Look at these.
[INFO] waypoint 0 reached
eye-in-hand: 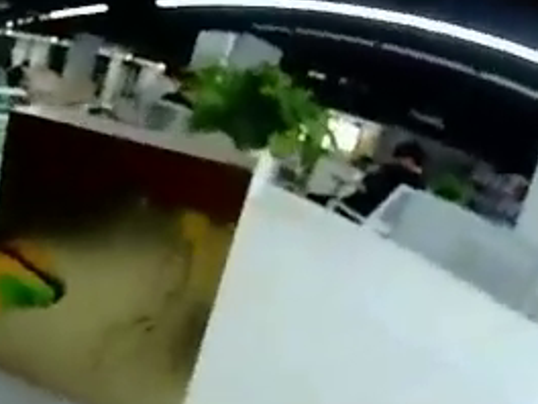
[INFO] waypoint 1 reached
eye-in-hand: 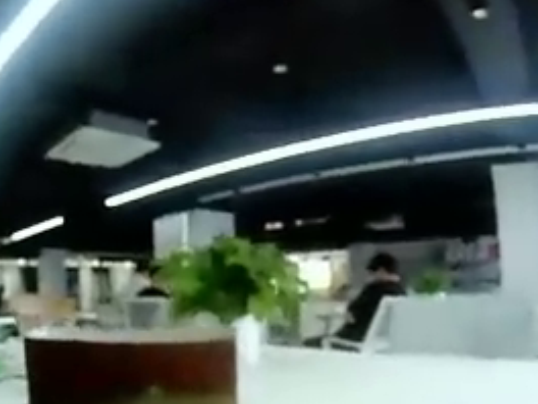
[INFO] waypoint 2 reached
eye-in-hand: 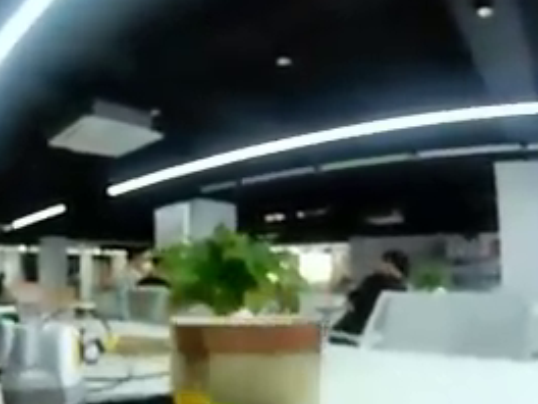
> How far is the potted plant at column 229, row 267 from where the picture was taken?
97.0 cm
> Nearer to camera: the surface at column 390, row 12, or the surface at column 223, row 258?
The surface at column 223, row 258
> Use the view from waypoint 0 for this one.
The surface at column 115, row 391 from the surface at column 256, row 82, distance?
81.4 cm
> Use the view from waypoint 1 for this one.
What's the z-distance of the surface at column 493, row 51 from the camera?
313.4 cm
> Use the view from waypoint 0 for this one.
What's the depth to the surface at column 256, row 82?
93.1 cm
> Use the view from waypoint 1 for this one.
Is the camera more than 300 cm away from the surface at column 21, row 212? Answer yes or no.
Yes
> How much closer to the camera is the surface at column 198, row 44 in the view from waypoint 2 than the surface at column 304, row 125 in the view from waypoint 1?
122.6 cm
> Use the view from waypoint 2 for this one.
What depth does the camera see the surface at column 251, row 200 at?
580.7 cm
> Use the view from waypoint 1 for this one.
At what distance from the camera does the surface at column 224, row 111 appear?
407.0 cm
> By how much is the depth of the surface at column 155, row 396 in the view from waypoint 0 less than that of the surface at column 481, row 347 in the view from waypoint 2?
88.9 cm
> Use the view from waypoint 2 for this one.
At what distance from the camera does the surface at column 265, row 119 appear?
440.4 cm
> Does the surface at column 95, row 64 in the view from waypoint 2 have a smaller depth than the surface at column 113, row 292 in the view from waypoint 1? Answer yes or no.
Yes
